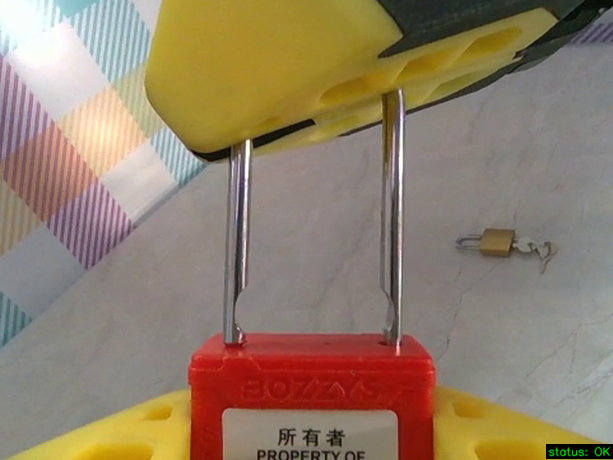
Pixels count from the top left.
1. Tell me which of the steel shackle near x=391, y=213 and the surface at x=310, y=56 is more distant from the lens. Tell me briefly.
The steel shackle near x=391, y=213 is farther.
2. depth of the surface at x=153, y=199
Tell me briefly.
The surface at x=153, y=199 sits about 71.5 centimetres away.
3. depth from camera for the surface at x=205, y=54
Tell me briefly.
7.0 centimetres.
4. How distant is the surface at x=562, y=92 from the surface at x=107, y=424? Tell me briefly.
It's about 59.4 centimetres.
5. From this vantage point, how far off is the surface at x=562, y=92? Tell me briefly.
Roughly 54.7 centimetres.
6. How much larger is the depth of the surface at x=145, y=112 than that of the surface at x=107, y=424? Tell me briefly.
Around 60.9 centimetres, I think.
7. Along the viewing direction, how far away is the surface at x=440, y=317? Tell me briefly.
It's roughly 38.7 centimetres from the lens.
